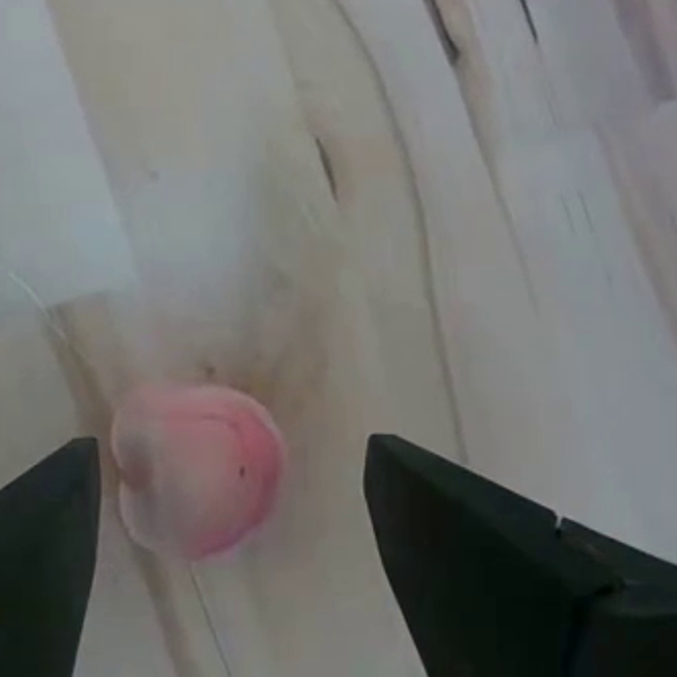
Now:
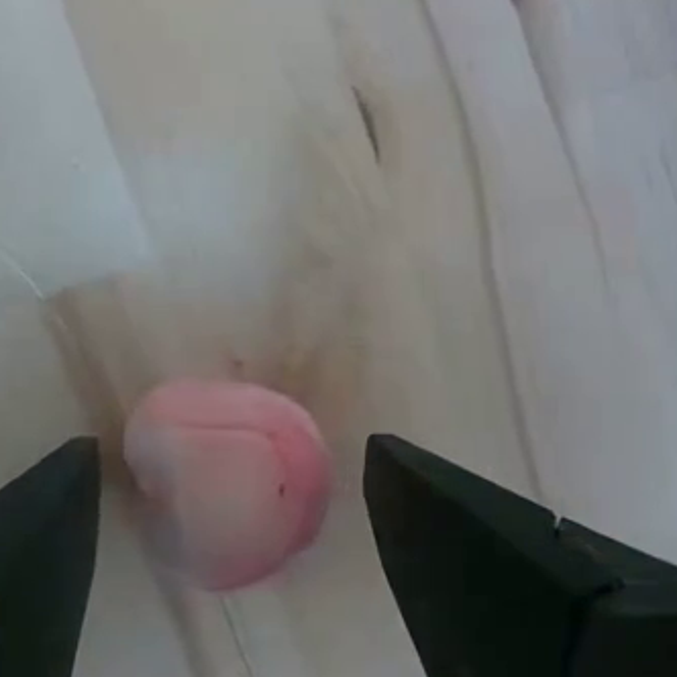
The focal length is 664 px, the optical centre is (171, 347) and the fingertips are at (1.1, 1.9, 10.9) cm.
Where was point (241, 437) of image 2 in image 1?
[210, 429]
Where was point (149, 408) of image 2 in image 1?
[133, 406]
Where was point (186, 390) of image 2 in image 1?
[164, 390]
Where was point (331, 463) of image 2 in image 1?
[283, 451]
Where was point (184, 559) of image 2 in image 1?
[158, 532]
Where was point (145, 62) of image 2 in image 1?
[135, 110]
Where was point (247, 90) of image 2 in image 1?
[221, 137]
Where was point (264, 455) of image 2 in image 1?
[229, 445]
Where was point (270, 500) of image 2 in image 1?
[232, 481]
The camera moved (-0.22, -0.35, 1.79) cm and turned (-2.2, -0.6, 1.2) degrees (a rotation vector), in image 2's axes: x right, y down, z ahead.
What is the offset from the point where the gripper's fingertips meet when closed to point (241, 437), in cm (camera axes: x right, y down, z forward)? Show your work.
Match in image 1: (210, 429)
Lens distortion: small
Corrected for the turn = (210, 429) rotated by (2.2, 0.6, -1.2) degrees = (218, 402)
Disparity in y = 402 - 437 = -35 px
Pixels from centre = 402 - 347 = 55 px
Depth = (focal length × move down - pixels from centre × move ahead) / disparity = (664 × (-0.35) - 55 × 1.79) / (-35) = (-232.4 - 98.45) / (-35) = -330.85 / (-35) = 9.5 cm
Right of the camera = (x - centre x) × depth / focal length = (241 - 171) × 9.5 / 664 = 1.0 cm
Down from the camera = (y - centre y) × depth / focal length = (437 - 347) × 9.5 / 664 = 1.3 cm
From the fingertips = (right, down, depth) - fingertips = (1.0, 1.3, 9.5) - (1.1, 1.9, 10.9) = (-0.1, -0.6, -1.4) cm
Would closing now pinch that exact spot? maybe
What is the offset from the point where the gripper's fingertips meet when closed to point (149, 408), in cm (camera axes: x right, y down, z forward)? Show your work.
Match in image 1: (133, 406)
Lens distortion: small
Corrected for the turn = (133, 406) rotated by (2.2, 0.6, -1.2) degrees = (141, 381)
Disparity in y = 381 - 408 = -27 px
Pixels from centre = 381 - 347 = 34 px
Depth = (focal length × move down - pixels from centre × move ahead) / disparity = (664 × (-0.35) - 34 × 1.79) / (-27) = (-232.4 - 60.86) / (-27) = -293.26 / (-27) = 10.9 cm
Right of the camera = (x - centre x) × depth / focal length = (149 - 171) × 10.9 / 664 = -0.4 cm
Down from the camera = (y - centre y) × depth / focal length = (408 - 347) × 10.9 / 664 = 1.0 cm
From the fingertips = (right, down, depth) - fingertips = (-0.4, 1.0, 10.9) - (1.1, 1.9, 10.9) = (-1.5, -0.9, 0.0) cm
Would closing now pinch that exact spot? yes
